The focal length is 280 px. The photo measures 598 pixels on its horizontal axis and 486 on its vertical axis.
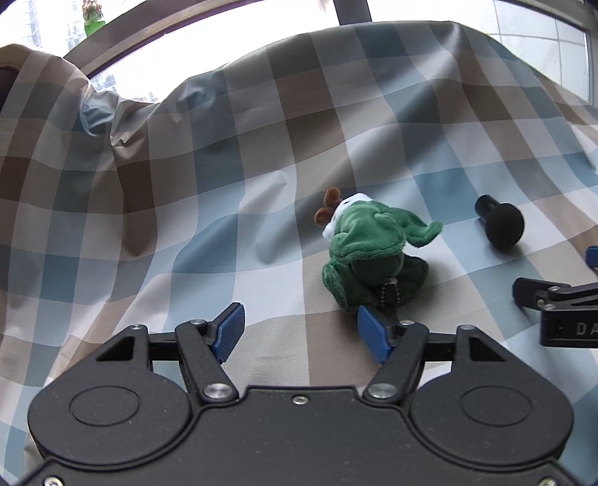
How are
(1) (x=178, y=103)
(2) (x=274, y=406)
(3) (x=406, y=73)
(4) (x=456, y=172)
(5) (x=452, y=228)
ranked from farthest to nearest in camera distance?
(1) (x=178, y=103) > (3) (x=406, y=73) > (4) (x=456, y=172) > (5) (x=452, y=228) > (2) (x=274, y=406)

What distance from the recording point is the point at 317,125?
1.010 ft

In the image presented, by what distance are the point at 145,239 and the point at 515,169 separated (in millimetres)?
458

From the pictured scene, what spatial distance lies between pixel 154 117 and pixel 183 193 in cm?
11.7

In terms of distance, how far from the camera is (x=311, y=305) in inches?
7.78

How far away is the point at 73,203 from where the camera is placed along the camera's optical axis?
0.290 m

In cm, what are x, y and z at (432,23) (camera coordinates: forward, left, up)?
(28.7, -19.8, 33.5)

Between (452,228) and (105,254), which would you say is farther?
(105,254)

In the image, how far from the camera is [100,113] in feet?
1.005

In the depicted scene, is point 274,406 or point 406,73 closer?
point 274,406

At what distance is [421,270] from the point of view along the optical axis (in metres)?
0.184

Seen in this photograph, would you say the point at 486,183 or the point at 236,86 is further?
the point at 236,86

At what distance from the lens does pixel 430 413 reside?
0.157ft

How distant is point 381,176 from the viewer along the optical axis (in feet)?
0.859

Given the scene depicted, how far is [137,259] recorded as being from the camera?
0.307m

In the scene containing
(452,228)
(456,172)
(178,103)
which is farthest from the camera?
(178,103)

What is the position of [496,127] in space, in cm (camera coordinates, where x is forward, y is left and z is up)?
(26.5, -24.6, 14.6)

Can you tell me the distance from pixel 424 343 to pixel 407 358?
16 mm

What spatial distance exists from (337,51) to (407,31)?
4.63 inches

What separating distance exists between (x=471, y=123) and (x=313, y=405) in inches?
13.71

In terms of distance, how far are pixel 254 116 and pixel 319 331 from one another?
266mm

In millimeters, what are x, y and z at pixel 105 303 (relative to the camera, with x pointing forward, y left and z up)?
(265, 232, -71)

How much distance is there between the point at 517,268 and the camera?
16.7 centimetres
